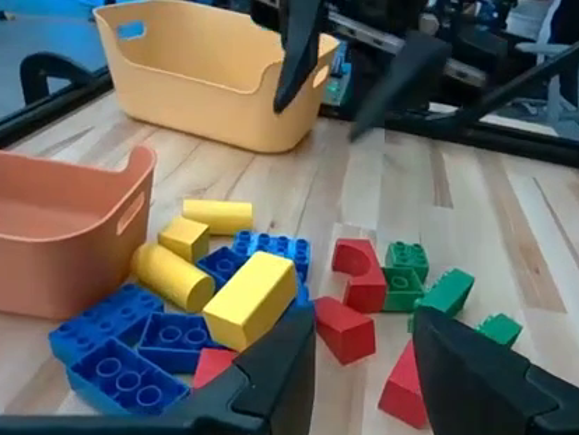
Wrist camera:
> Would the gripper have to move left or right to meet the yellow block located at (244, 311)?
It's left for the yellow block located at (244, 311).
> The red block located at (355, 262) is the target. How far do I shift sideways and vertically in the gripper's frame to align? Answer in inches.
Shift 0.7 in right and 3.2 in down.
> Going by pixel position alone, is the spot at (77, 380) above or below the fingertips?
In the image, the spot at (77, 380) is below the fingertips.
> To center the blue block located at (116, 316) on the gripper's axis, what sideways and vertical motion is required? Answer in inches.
Move 5.7 in left and 3.3 in down.
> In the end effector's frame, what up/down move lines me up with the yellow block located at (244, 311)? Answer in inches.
It's 2.7 in down.
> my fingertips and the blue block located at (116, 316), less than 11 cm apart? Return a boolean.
False
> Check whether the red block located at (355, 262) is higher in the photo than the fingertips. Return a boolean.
True.
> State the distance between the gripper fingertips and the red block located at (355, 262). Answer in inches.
My estimate: 10.8 in.
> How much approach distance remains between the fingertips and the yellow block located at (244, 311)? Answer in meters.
0.142 m.
